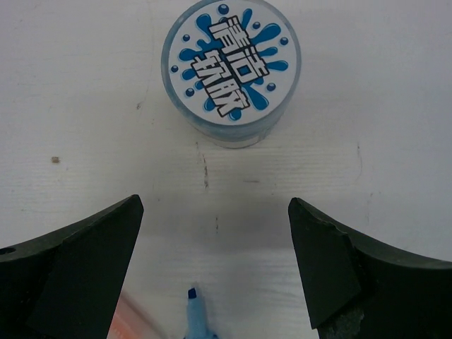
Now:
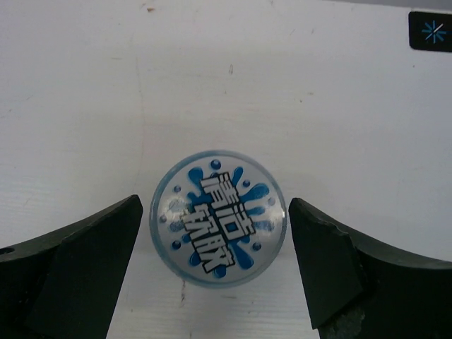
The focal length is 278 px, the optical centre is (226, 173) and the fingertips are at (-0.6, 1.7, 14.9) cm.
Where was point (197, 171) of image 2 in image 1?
[205, 17]
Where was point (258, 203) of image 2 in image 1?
[270, 43]
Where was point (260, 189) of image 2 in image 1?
[271, 29]
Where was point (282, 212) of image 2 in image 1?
[296, 50]
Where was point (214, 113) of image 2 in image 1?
out of view
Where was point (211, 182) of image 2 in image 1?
[220, 28]
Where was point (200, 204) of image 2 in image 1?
[211, 50]
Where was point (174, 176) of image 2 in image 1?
[182, 26]
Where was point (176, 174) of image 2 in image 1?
[183, 23]
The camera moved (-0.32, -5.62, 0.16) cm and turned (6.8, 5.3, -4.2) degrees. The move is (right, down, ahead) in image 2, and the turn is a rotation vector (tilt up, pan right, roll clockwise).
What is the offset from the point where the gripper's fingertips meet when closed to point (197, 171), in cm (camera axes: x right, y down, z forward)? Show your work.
In image 1: (205, 17)
Lens distortion: small
With the camera's turn undone = (205, 17) rotated by (-6.8, -5.3, 4.2) degrees = (191, 55)
Shift in y = 55 - 171 = -116 px
Pixels from centre = 55 - 173 = -118 px
Depth = (focal length * move down - pixels from centre * move ahead) / shift = (278 * (-5.62) - (-118) * 0.16) / (-116) = (-1562.36 - (-18.88)) / (-116) = -1543.48 / (-116) = 13.3 cm
Right of the camera = (x - centre x) * depth / focal length = (197 - 226) * 13.3 / 278 = -1.4 cm
Down from the camera = (y - centre y) * depth / focal length = (171 - 173) * 13.3 / 278 = -0.1 cm
Offset = (right, down, depth) - fingertips = (-1.4, -0.1, 13.3) - (-0.6, 1.7, 14.9) = (-0.8, -1.8, -1.6) cm
Would the fingertips close on that exact spot? no
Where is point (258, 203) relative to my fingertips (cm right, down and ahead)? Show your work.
In image 1: (270, 43)
Lens distortion: small
With the camera's turn undone = (270, 43) rotated by (-6.8, -5.3, 4.2) degrees = (250, 85)
Shift in y = 85 - 203 = -118 px
Pixels from centre = 85 - 173 = -88 px
Depth = (focal length * move down - pixels from centre * move ahead) / shift = (278 * (-5.62) - (-88) * 0.16) / (-118) = (-1562.36 - (-14.08)) / (-118) = -1548.28 / (-118) = 13.1 cm
Right of the camera = (x - centre x) * depth / focal length = (258 - 226) * 13.1 / 278 = 1.5 cm
Down from the camera = (y - centre y) * depth / focal length = (203 - 173) * 13.1 / 278 = 1.4 cm
Offset = (right, down, depth) - fingertips = (1.5, 1.4, 13.1) - (-0.6, 1.7, 14.9) = (2.1, -0.3, -1.8) cm
Would the fingertips close on that exact spot? maybe
